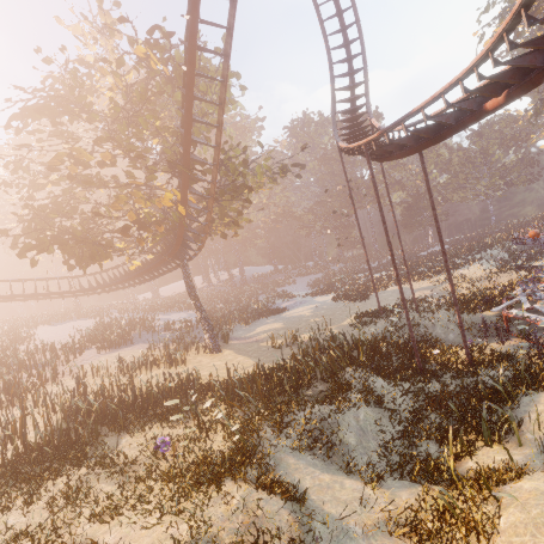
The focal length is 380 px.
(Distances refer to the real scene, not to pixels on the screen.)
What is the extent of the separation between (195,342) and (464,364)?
1712 cm

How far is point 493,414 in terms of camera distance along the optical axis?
11.4 metres

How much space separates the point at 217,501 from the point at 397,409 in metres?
6.75

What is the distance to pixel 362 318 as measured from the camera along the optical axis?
2499cm

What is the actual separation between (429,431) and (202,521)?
759 cm

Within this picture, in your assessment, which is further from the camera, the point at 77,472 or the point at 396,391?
the point at 396,391

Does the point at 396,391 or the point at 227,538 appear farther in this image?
the point at 396,391

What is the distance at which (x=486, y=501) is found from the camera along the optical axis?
7635 mm

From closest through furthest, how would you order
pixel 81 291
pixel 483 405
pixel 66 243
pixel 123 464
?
1. pixel 483 405
2. pixel 123 464
3. pixel 66 243
4. pixel 81 291

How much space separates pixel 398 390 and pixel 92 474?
10.4 metres

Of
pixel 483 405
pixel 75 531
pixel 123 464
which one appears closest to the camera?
pixel 75 531

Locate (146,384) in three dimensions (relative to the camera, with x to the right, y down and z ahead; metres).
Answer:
(-5.65, 5.13, 17.32)

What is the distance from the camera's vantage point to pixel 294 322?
30.4 m

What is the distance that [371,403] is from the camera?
1296 centimetres

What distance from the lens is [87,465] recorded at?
11850 mm

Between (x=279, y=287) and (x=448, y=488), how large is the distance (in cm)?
5666

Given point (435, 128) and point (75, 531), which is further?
point (435, 128)

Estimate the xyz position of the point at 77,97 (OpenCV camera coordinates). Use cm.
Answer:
(-953, -853, 1980)

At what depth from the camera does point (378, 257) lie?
6518 centimetres

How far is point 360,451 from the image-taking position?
1082 centimetres

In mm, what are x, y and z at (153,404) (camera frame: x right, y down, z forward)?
(-5005, 5686, 16206)

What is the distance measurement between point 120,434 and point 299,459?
7.31 metres

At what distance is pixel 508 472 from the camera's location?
26.4 ft
